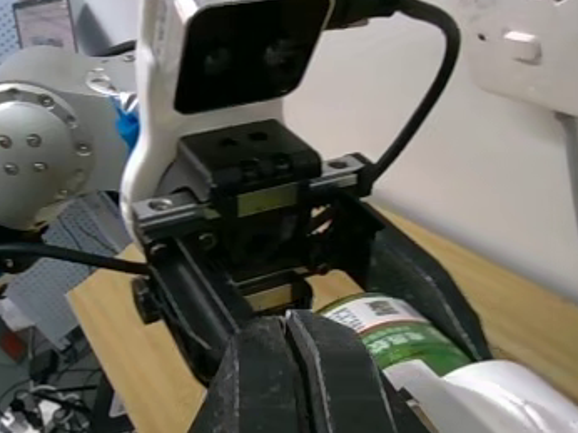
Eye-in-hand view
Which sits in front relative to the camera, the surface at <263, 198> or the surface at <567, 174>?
the surface at <263, 198>
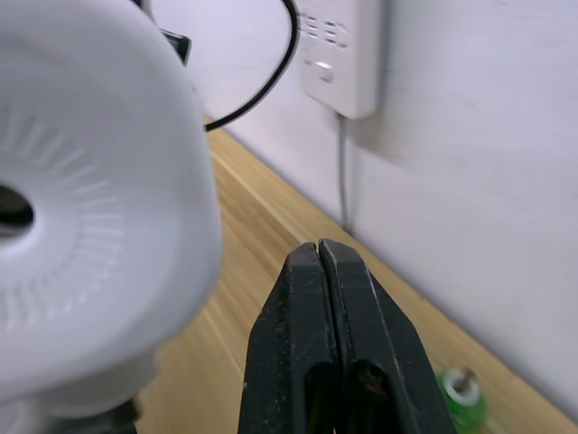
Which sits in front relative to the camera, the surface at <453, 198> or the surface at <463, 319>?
the surface at <453, 198>
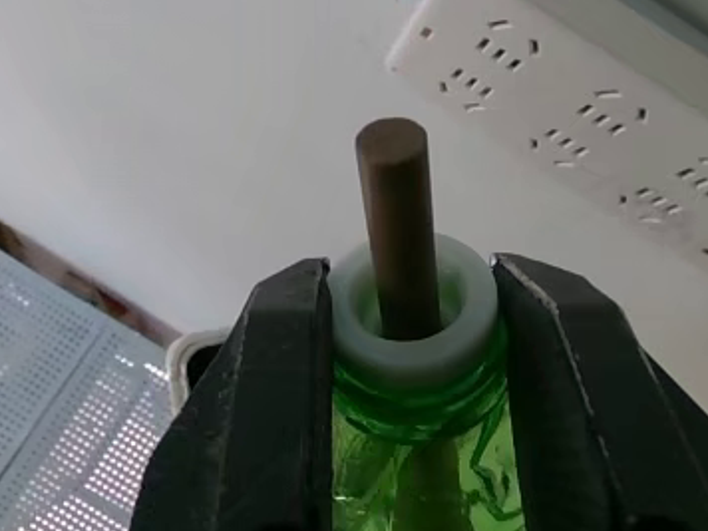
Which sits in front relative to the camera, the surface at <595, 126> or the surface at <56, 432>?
the surface at <595, 126>
